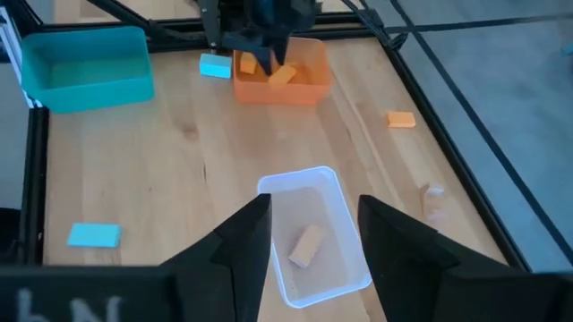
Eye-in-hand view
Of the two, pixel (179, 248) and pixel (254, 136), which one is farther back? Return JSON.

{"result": "pixel (254, 136)"}

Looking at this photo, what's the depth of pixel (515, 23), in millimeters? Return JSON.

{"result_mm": 2796}

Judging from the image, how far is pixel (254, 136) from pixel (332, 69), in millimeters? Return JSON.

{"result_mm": 266}

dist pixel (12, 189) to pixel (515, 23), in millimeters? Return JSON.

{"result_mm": 3814}

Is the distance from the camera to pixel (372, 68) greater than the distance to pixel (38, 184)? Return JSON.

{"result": true}

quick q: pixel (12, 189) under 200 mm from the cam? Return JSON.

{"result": false}

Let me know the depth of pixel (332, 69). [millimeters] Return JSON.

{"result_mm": 671}

